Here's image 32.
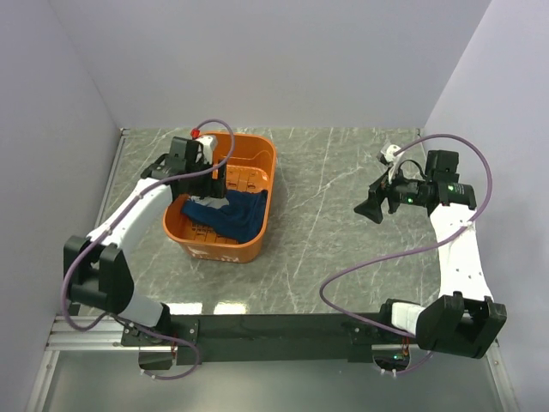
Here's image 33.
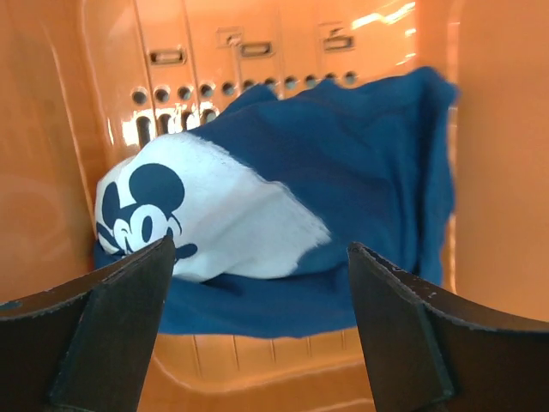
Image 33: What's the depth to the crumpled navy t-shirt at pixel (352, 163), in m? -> 0.221 m
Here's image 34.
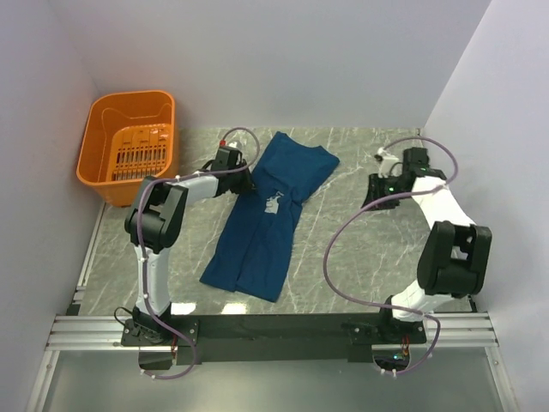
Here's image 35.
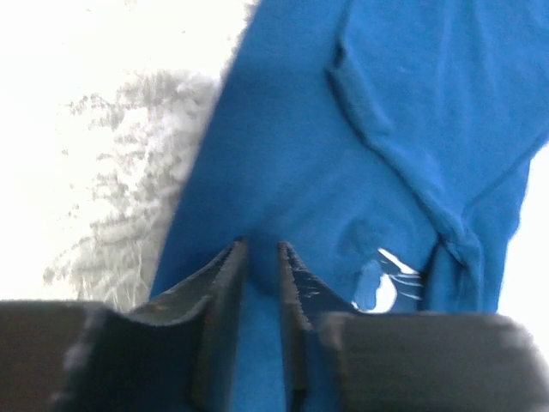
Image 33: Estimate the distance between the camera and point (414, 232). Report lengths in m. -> 0.226 m
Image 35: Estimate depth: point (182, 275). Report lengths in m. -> 0.140 m
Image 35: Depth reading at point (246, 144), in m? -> 0.141 m
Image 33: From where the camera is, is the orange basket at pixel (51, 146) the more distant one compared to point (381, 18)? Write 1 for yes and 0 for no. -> 0
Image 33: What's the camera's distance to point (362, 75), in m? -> 0.260 m
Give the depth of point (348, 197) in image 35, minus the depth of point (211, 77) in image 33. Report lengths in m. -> -0.077 m
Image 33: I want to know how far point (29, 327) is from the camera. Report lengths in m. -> 0.063 m
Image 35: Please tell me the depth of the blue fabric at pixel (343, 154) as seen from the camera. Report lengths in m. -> 0.162 m
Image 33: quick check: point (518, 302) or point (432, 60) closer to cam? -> point (518, 302)
